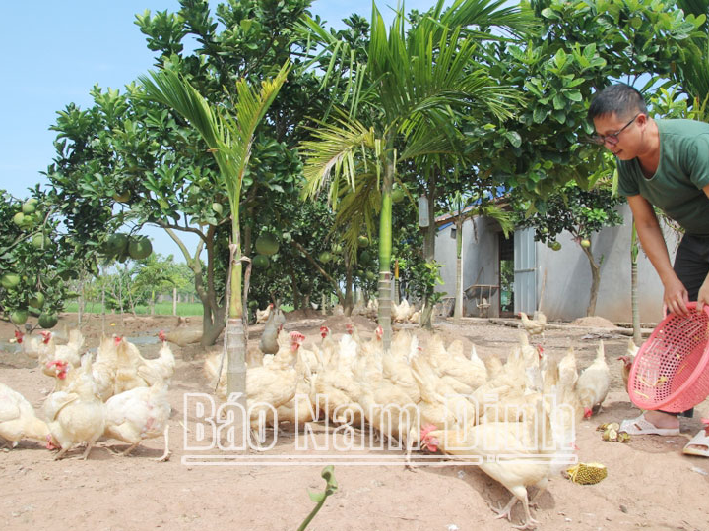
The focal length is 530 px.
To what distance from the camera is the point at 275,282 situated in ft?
54.1

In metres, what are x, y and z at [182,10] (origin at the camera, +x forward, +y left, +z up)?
(5.88, 1.88, 2.80)

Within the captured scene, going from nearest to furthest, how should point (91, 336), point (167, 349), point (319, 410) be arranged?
point (319, 410)
point (167, 349)
point (91, 336)

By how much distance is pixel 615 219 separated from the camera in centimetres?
1303

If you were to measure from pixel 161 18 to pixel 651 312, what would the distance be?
490 inches

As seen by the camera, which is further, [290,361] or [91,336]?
[91,336]

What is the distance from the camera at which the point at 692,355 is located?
3107mm

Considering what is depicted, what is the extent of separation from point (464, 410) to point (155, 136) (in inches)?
168

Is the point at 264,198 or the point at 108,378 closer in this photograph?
the point at 108,378

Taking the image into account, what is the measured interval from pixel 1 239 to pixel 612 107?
7.41 metres

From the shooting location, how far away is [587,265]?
15609 mm

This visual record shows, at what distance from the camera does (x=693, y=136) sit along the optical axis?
109 inches

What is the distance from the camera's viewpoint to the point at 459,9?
446 cm

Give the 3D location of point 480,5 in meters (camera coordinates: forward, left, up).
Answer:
(4.44, -1.08, 2.22)

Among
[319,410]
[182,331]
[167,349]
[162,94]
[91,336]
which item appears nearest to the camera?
[162,94]

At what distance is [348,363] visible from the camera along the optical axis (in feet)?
16.5

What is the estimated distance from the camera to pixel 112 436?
380 centimetres

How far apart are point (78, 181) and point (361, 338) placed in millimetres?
4187

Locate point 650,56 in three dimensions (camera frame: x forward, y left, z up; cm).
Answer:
(394, -228, 161)

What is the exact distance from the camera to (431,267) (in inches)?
346

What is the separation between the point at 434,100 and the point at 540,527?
132 inches

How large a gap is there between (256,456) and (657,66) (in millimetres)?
4168

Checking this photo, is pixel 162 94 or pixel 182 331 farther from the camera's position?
pixel 182 331
